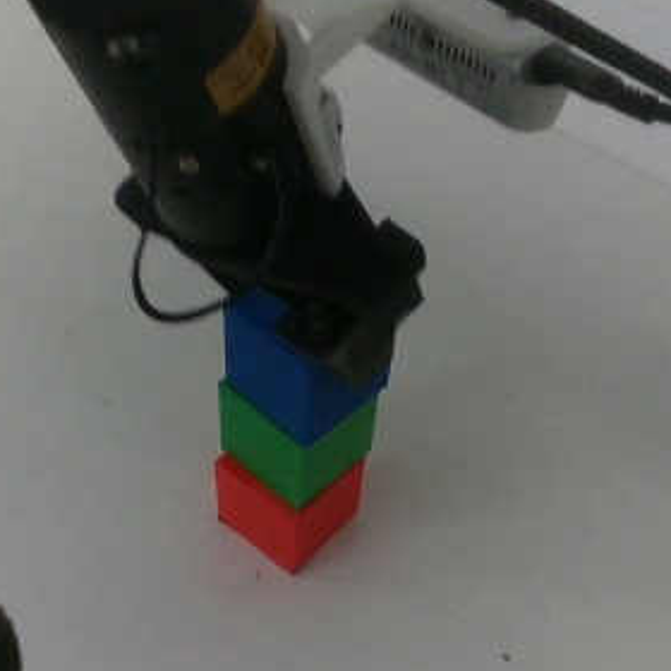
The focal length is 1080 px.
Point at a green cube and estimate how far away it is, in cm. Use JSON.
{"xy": [298, 470], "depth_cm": 45.3}
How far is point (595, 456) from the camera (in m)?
0.570
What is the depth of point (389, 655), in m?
0.494
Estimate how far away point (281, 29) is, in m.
0.282
